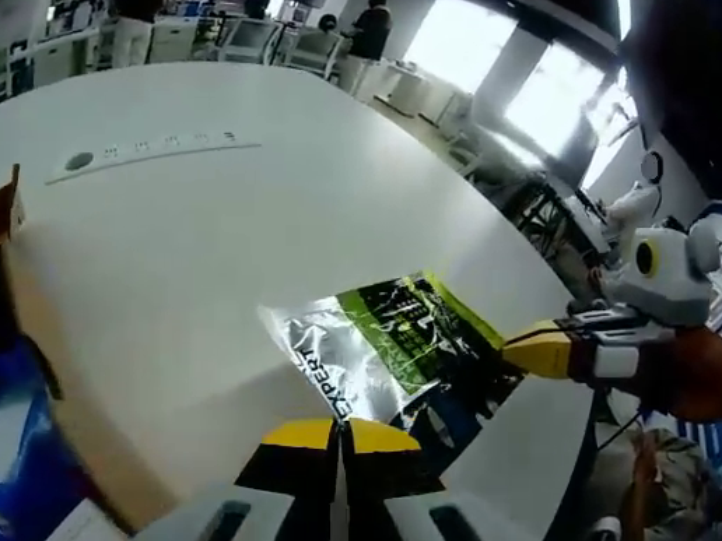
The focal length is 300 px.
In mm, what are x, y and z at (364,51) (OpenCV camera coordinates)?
(74, -2209, 2359)

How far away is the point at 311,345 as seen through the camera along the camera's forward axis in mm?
133

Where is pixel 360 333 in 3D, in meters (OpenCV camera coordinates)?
(0.000, 0.033, 0.151)

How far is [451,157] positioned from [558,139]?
2.280 m

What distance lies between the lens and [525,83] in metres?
2.967

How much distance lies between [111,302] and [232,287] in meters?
0.097

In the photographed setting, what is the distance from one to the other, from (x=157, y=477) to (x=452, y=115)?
15.054 feet

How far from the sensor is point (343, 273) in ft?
0.864

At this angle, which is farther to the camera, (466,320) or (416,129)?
(416,129)

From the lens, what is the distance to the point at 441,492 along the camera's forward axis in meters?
0.057

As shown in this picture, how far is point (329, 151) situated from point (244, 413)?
0.384 metres

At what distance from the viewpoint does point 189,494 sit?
4.10 inches

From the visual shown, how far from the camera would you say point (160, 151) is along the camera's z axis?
27.6 cm

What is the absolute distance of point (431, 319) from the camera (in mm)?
188

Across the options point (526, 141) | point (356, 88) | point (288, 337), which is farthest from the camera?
point (526, 141)

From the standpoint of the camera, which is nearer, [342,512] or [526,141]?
[342,512]

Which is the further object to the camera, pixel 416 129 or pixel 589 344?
pixel 416 129

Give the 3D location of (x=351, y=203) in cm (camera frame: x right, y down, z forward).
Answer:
(-1.0, -8.1, 34.9)

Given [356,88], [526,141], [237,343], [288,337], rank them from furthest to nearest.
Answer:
[526,141] > [356,88] > [237,343] > [288,337]

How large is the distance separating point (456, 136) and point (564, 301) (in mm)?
1976

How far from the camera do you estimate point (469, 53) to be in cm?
326.7

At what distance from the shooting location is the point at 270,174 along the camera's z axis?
0.325m

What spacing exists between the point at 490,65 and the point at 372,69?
1.887 metres
